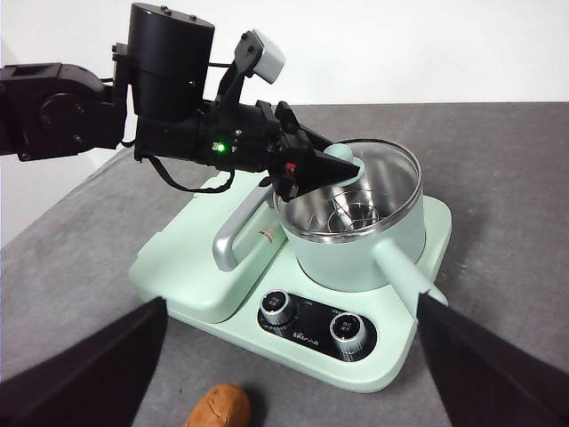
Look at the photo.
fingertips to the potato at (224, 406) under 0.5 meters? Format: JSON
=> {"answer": true}
